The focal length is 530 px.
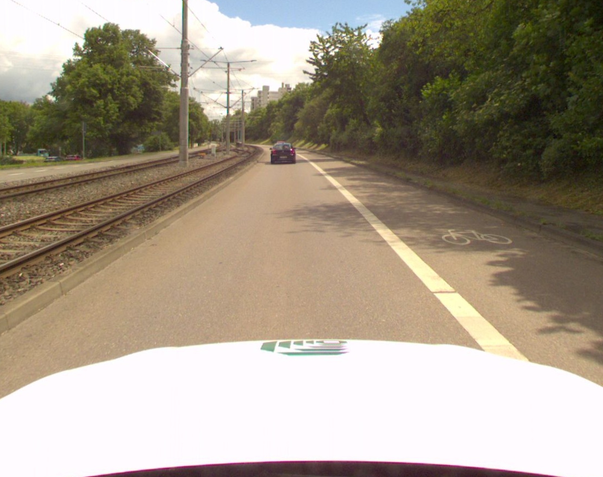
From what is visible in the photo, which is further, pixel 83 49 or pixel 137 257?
pixel 83 49

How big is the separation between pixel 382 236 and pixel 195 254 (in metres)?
3.05

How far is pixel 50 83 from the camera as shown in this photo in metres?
49.4

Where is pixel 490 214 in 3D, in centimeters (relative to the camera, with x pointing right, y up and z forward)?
(382, 53, 1091)

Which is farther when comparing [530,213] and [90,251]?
[530,213]

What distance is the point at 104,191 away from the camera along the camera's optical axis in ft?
53.7

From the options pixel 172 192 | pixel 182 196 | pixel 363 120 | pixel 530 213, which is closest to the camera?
pixel 530 213

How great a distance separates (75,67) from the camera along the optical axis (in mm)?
46826

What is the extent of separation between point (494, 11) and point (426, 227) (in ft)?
31.2

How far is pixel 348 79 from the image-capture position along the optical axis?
3984 cm

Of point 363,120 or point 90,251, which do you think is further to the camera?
point 363,120

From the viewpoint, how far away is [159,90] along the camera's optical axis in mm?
57075

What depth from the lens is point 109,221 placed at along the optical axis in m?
11.3

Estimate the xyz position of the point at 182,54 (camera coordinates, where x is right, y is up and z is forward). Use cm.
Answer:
(-726, 1091, 3060)

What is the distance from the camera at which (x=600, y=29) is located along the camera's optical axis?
11.0 m

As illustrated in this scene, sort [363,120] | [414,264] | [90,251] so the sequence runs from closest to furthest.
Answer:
1. [414,264]
2. [90,251]
3. [363,120]

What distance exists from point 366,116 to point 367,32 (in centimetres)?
690

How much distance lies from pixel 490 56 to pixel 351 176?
9341mm

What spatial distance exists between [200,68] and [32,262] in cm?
2602

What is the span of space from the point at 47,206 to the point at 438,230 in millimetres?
9048

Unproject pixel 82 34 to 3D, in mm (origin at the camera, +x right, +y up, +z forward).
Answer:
(-20976, 19101, 48021)

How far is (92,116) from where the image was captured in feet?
154

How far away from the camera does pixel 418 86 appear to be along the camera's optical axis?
2472 cm
